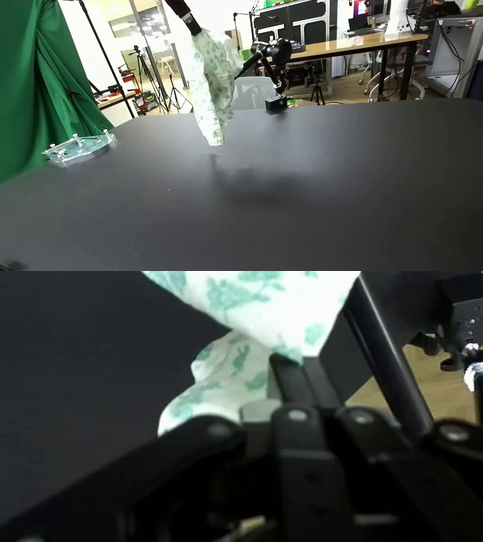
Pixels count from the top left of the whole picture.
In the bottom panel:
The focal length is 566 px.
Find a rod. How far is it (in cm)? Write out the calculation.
Position in the image: (390, 359)
Endpoints: (369, 367), (402, 351)
Apparent span = √((402 − 369)² + (367 − 351)²) = 37 px
Physical span ≈ 2.0 cm
Distance = focal length × physical span ÷ apparent span = 566 × 2.0 ÷ 37 = 30.6 cm
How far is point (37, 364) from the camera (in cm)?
55.5
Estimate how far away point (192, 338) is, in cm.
55.1
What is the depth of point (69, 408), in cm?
60.2
